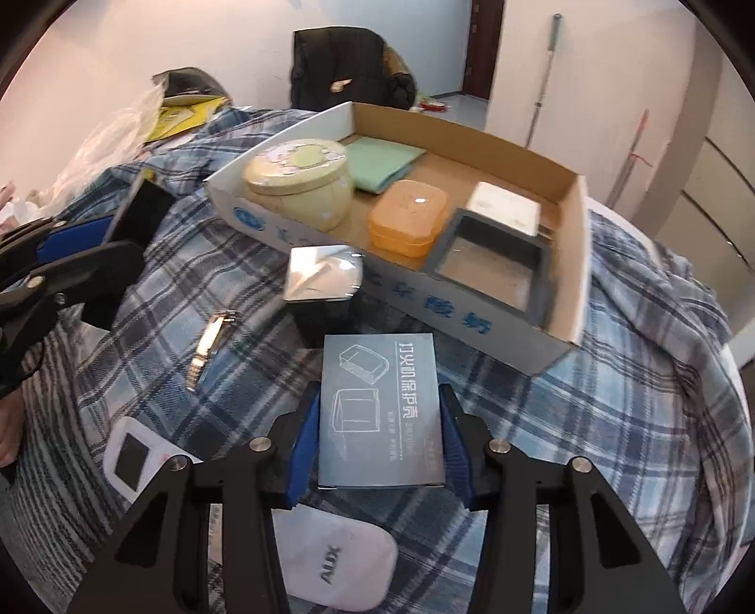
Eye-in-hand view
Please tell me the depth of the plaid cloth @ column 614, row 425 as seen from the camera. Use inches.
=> 4.5
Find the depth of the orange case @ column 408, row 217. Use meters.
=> 0.166
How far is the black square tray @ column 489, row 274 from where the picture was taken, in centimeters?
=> 16.5
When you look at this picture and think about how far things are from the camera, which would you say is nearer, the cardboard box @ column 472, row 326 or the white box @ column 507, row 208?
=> cardboard box
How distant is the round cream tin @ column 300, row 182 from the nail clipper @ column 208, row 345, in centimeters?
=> 10.2
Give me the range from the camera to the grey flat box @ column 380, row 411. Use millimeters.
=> 103
